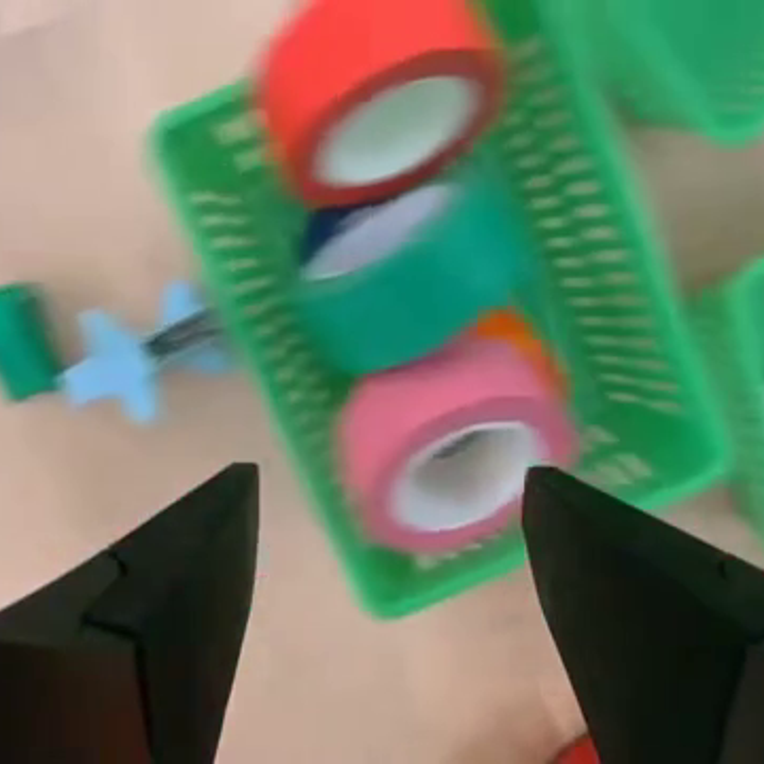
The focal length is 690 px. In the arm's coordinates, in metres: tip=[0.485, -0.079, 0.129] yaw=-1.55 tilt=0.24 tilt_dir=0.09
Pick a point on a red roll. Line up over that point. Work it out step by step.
Red roll: at (376, 90)
Spot straight below the gripper: (382, 427)
Offset right in the image ≈ -0.002 m
Offset up in the image ≈ 0.078 m
Image right, in the arm's axes = (cos(yaw), sin(yaw)) = (cos(-1.55), sin(-1.55)) = (0.021, -1.000)
Image up, in the arm's axes = (-sin(yaw), cos(yaw)) = (1.000, 0.021)
Move = offset right · image right + offset up · image up = -0.002 · (0.021, -1.000) + 0.078 · (1.000, 0.021) = (0.078, 0.004) m
Goal = tip + move = (0.485, -0.079) + (0.078, 0.004) = (0.563, -0.075) m
Distance to move = √(0.078² + 0.004²) = 0.078 m
Lined up before moving (within 0.02 m)? 0.078 ≥ 0.02, so no
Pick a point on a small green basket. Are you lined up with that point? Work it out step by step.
Small green basket: at (226, 240)
Spot straight below the gripper: (382, 427)
Offset right in the image ≈ -0.041 m
Offset up in the image ≈ 0.048 m
Image right, in the arm's axes = (cos(yaw), sin(yaw)) = (cos(-1.55), sin(-1.55)) = (0.021, -1.000)
Image up, in the arm's axes = (-sin(yaw), cos(yaw)) = (1.000, 0.021)
Move = offset right · image right + offset up · image up = -0.041 · (0.021, -1.000) + 0.048 · (1.000, 0.021) = (0.047, 0.042) m
Goal = tip + move = (0.485, -0.079) + (0.047, 0.042) = (0.532, -0.037) m
Distance to move = √(0.047² + 0.042²) = 0.063 m
Lined up (within 0.02 m)? 0.063 ≥ 0.02, so no
